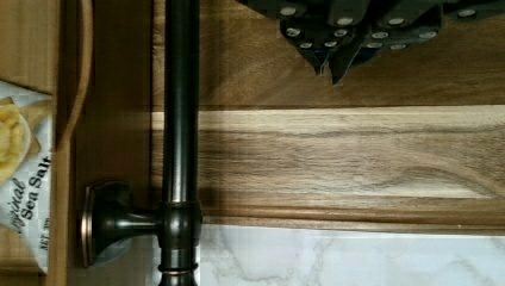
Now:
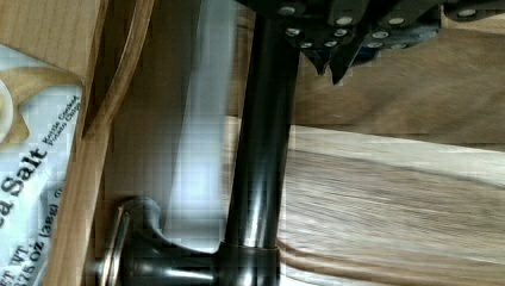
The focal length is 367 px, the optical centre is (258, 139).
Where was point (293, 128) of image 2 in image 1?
[153, 114]
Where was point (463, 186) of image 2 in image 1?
[276, 140]
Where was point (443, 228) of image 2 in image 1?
[263, 172]
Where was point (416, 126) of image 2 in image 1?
[239, 100]
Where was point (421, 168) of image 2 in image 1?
[244, 131]
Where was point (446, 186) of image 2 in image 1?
[263, 142]
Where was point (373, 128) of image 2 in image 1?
[209, 105]
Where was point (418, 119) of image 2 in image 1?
[240, 94]
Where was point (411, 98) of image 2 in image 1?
[234, 78]
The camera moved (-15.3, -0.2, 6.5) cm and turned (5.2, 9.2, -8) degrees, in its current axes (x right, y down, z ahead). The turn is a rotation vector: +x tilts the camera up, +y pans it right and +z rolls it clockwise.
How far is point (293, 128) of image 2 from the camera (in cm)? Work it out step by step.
In image 1: (153, 114)
Lens distortion: small
Corrected for the turn = (153, 114) rotated by (-5.2, -9.2, 8) degrees = (89, 127)
Parallax in x = 89 - 293 = -204 px
Pixels from centre = 89 - 258 = -169 px
Depth = (focal length · move right - pixels from centre · move ahead) / parallax = (367 · (-15.3) - (-169) · 6.5) / (-204) = (-5615.1 - (-1098.5)) / (-204) = -4516.6 / (-204) = 22.1 cm
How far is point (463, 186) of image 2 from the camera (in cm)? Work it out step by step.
In image 1: (276, 140)
Lens distortion: small
Corrected for the turn = (276, 140) rotated by (-5.2, -9.2, 8) degrees = (214, 172)
Parallax in x = 214 - 463 = -249 px
Pixels from centre = 214 - 258 = -44 px
Depth = (focal length · move right - pixels from centre · move ahead) / parallax = (367 · (-15.3) - (-44) · 6.5) / (-249) = (-5615.1 - (-286)) / (-249) = -5329.1 / (-249) = 21.4 cm
